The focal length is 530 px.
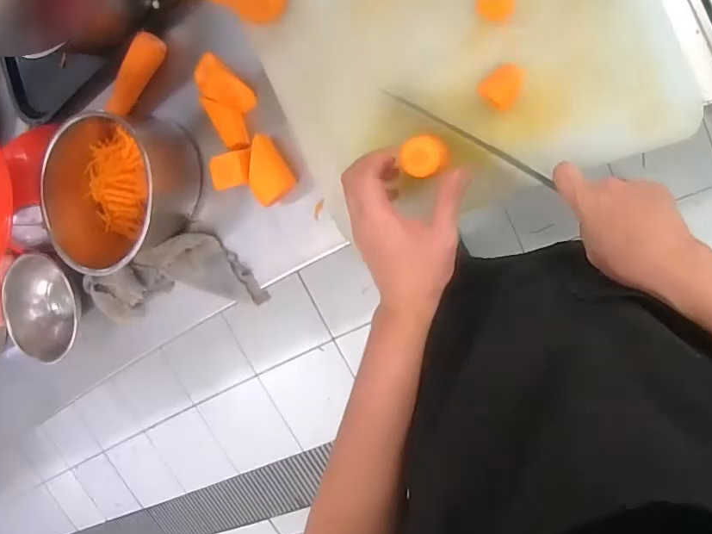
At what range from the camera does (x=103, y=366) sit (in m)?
1.805

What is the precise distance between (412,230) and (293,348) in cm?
122.8

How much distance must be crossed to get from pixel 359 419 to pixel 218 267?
0.290 metres

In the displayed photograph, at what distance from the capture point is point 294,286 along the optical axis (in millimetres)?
1620

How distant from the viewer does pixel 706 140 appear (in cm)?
119.1

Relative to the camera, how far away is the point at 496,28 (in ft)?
1.535

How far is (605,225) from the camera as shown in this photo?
0.393 meters

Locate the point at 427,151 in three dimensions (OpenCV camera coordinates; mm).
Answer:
(61, -103, 462)

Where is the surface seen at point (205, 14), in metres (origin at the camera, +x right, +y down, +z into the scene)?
(-0.195, -0.323, 0.598)

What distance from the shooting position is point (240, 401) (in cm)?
174.0

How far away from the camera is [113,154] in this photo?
61.7cm

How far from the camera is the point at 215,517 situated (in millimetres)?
1981

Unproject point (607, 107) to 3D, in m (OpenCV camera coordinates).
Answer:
(0.231, -0.165, 0.457)

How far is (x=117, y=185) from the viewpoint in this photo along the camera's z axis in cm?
62.6
